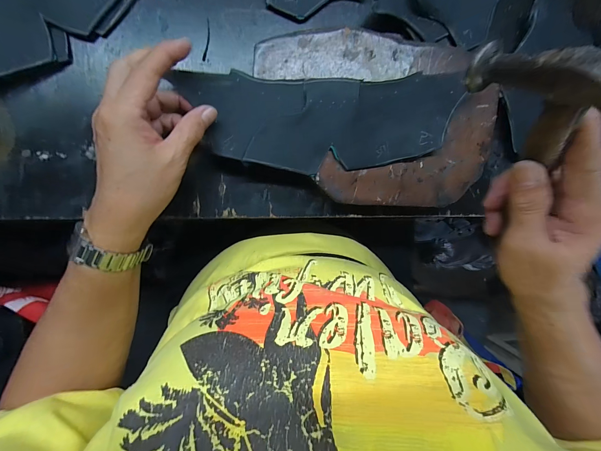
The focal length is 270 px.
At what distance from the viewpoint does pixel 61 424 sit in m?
0.188

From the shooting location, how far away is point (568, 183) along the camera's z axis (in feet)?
0.565

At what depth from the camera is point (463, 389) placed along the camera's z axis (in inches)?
6.52

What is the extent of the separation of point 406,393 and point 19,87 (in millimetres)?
397

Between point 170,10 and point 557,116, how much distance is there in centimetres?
32.6

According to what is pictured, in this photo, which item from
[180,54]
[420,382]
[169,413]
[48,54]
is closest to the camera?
[169,413]

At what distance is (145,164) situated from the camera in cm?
19.9

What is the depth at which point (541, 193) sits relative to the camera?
0.590ft

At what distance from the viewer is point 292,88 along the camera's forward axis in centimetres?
26.3

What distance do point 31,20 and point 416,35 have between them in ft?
1.206

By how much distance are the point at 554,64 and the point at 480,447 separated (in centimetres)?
20.1

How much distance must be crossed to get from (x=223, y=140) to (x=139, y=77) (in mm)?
80

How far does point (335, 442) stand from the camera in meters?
0.134

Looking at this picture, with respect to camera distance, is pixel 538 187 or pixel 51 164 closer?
pixel 538 187

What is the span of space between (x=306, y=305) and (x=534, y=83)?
19.7 cm

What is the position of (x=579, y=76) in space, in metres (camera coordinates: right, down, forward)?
(0.135, -0.072, 0.131)

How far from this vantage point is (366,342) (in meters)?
0.187

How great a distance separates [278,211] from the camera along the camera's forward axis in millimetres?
299

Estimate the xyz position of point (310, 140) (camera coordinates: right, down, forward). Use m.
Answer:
(0.010, -0.085, 0.273)

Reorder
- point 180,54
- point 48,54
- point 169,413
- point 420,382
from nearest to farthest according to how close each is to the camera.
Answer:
1. point 169,413
2. point 420,382
3. point 180,54
4. point 48,54

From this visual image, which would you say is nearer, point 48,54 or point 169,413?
point 169,413

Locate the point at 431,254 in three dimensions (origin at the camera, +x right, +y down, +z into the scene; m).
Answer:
(0.489, 0.110, 1.016)

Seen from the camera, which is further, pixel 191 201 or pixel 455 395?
pixel 191 201
